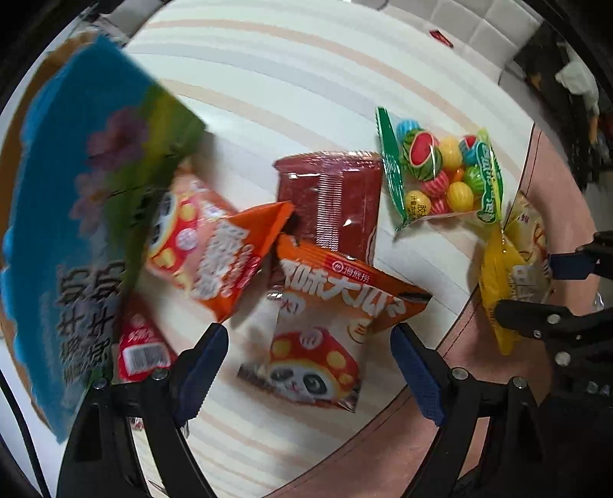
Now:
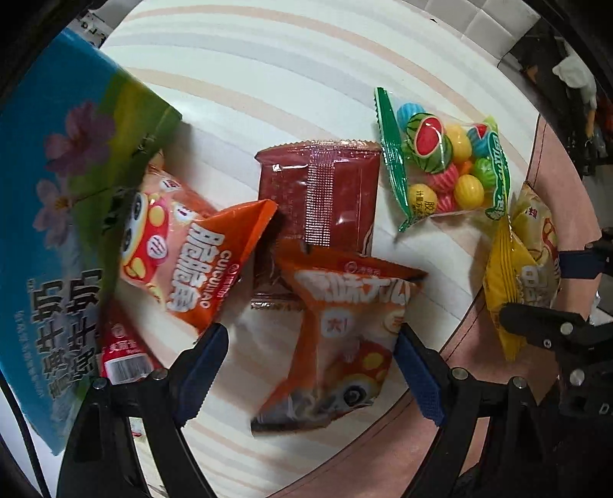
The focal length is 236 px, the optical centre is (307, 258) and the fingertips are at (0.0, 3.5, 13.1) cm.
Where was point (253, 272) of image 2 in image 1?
[270, 266]
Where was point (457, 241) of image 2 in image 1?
[453, 243]
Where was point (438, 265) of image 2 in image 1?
[436, 264]
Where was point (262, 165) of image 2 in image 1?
[280, 173]
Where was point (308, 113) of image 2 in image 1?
[319, 127]
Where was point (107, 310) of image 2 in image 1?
[127, 302]
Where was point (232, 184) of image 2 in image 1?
[252, 188]
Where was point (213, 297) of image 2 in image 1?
[235, 286]
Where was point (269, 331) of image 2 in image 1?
[280, 321]
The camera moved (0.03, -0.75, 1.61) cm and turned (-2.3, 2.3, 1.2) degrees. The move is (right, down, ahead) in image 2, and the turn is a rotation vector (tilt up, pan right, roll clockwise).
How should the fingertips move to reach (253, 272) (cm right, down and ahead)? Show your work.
Match in image 1: (270, 266)
Lens distortion: small
Without the rotation = (270, 266) rotated by (2.3, -2.3, -1.2) degrees = (260, 257)
Shift in y = 257 - 272 = -15 px
Pixels from centre = 257 - 258 = -1 px
Depth = (focal length × move down - pixels from centre × move ahead) / shift = (236 × (-0.75) - (-1) × 1.61) / (-15) = (-177 - (-1.61)) / (-15) = -175.39 / (-15) = 11.7 cm
Right of the camera = (x - centre x) × depth / focal length = (253 - 307) × 11.7 / 236 = -2.7 cm
Down from the camera = (y - centre y) × depth / focal length = (272 - 258) × 11.7 / 236 = 0.7 cm
From the fingertips = (right, down, depth) - fingertips = (-2.7, 0.7, 11.7) - (0.0, 3.5, 13.1) = (-2.7, -2.8, -1.4) cm
Would the fingertips close on that exact spot? no
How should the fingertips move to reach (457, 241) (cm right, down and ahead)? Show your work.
Match in image 1: (453, 243)
Lens distortion: large, but it mostly cancels out here
Without the rotation = (453, 243) rotated by (2.3, -2.3, -1.2) degrees = (440, 231)
Shift in x = 440 - 457 = -17 px
Pixels from centre = 440 - 307 = 133 px
Depth = (focal length × move right - pixels from centre × move ahead) / shift = (236 × 0.03 - 133 × 1.61) / (-17) = (7.08 - 214.13) / (-17) = -207.05 / (-17) = 12.2 cm
Right of the camera ≈ 9.1 cm
Down from the camera ≈ -1.1 cm
From the fingertips = (right, down, depth) - fingertips = (9.1, -1.1, 12.2) - (0.0, 3.5, 13.1) = (9.1, -4.6, -0.9) cm
Would the fingertips close on that exact spot? no
